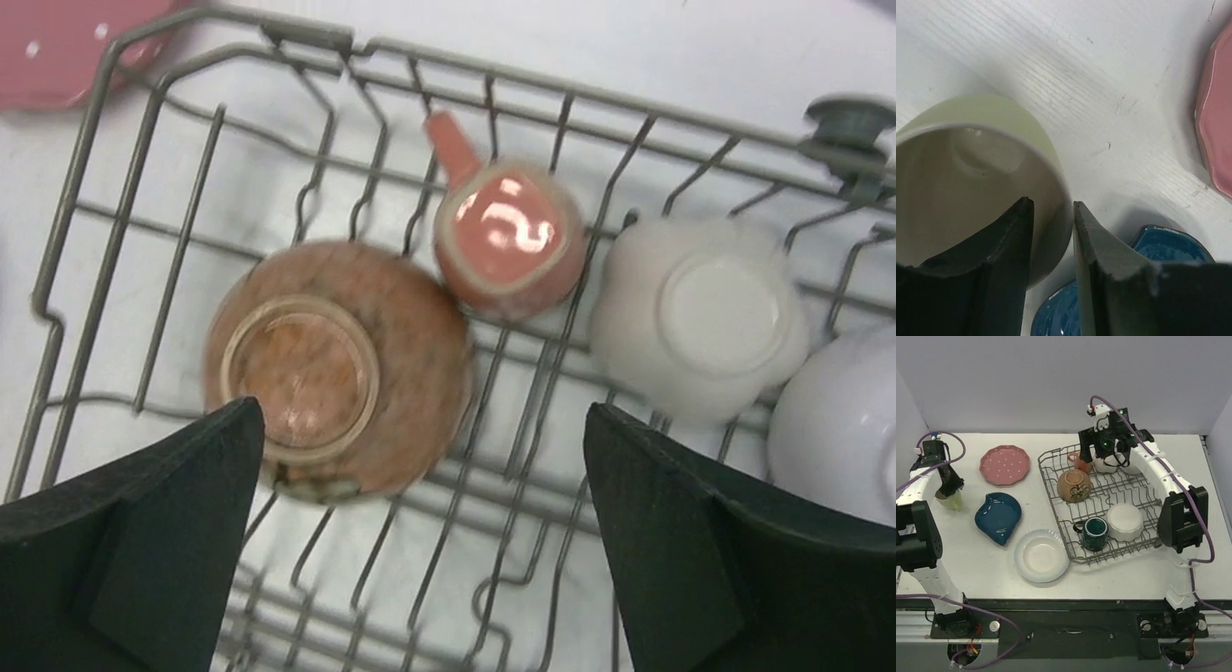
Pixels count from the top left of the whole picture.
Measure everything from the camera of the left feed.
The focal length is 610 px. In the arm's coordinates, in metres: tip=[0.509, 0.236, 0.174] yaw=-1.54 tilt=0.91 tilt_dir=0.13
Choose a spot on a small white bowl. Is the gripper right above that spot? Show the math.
Small white bowl: pixel (699, 316)
Going straight down, the gripper lands at: (457, 387)
Offset right in the picture ≈ 0.098 m
Offset up in the picture ≈ 0.029 m
Picture right, in the arm's axes = (cos(yaw), sin(yaw)) = (cos(-1.54), sin(-1.54)) = (0.031, -1.000)
Picture up, in the arm's axes = (-sin(yaw), cos(yaw)) = (1.000, 0.031)
Move = offset right × picture right + offset up × picture up = 0.098 × (0.031, -1.000) + 0.029 × (1.000, 0.031) = (0.032, -0.097) m
Target = tip + move = (0.509, 0.236) + (0.032, -0.097) = (0.541, 0.139) m
Length of the move = √(0.032² + (-0.097)²) = 0.102 m
Lined up (within 0.02 m)? 0.102 ≥ 0.02, so no
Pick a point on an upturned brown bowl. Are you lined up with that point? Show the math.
Upturned brown bowl: pixel (335, 367)
Going straight down, the gripper lands at: (457, 387)
Offset right in the picture ≈ -0.047 m
Offset up in the picture ≈ 0.008 m
Picture right, in the arm's axes = (cos(yaw), sin(yaw)) = (cos(-1.54), sin(-1.54)) = (0.031, -1.000)
Picture up, in the arm's axes = (-sin(yaw), cos(yaw)) = (1.000, 0.031)
Move = offset right × picture right + offset up × picture up = -0.047 × (0.031, -1.000) + 0.008 × (1.000, 0.031) = (0.007, 0.047) m
Target = tip + move = (0.509, 0.236) + (0.007, 0.047) = (0.516, 0.283) m
Length of the move = √(0.007² + 0.047²) = 0.048 m
Lined up (within 0.02 m)? 0.048 ≥ 0.02, so no
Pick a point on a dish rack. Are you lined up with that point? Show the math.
Dish rack: pixel (855, 120)
Going straight down, the gripper lands at: (457, 387)
Offset right in the picture ≈ 0.140 m
Offset up in the picture ≈ 0.094 m
Picture right, in the arm's axes = (cos(yaw), sin(yaw)) = (cos(-1.54), sin(-1.54)) = (0.031, -1.000)
Picture up, in the arm's axes = (-sin(yaw), cos(yaw)) = (1.000, 0.031)
Move = offset right × picture right + offset up × picture up = 0.140 × (0.031, -1.000) + 0.094 × (1.000, 0.031) = (0.098, -0.137) m
Target = tip + move = (0.509, 0.236) + (0.098, -0.137) = (0.607, 0.099) m
Length of the move = √(0.098² + (-0.137)²) = 0.168 m
Lined up (within 0.02 m)? 0.168 ≥ 0.02, so no
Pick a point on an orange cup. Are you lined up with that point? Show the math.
Orange cup: pixel (505, 238)
Going straight down, the gripper lands at: (457, 387)
Offset right in the picture ≈ 0.021 m
Offset up in the picture ≈ 0.053 m
Picture right, in the arm's axes = (cos(yaw), sin(yaw)) = (cos(-1.54), sin(-1.54)) = (0.031, -1.000)
Picture up, in the arm's axes = (-sin(yaw), cos(yaw)) = (1.000, 0.031)
Move = offset right × picture right + offset up × picture up = 0.021 × (0.031, -1.000) + 0.053 × (1.000, 0.031) = (0.054, -0.019) m
Target = tip + move = (0.509, 0.236) + (0.054, -0.019) = (0.563, 0.217) m
Length of the move = √(0.054² + (-0.019)²) = 0.057 m
Lined up (within 0.02 m)? 0.057 ≥ 0.02, so no
